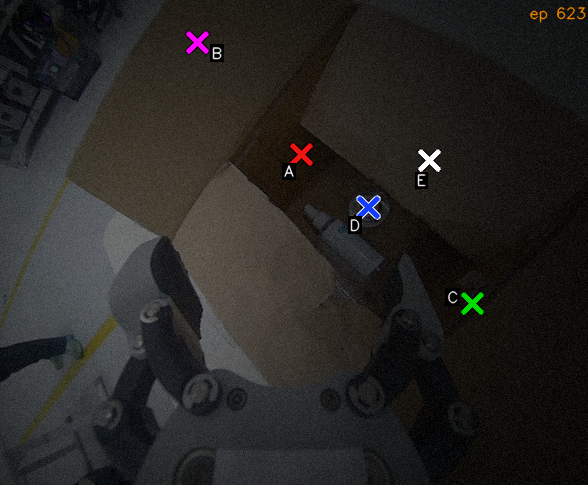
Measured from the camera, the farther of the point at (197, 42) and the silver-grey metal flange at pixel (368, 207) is the silver-grey metal flange at pixel (368, 207).
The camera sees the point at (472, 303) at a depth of 6 in.
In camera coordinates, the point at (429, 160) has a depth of 7 in.
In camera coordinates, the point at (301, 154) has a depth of 12 in.
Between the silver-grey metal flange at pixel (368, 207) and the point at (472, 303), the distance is 8 in.
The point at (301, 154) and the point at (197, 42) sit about 6 in from each other.
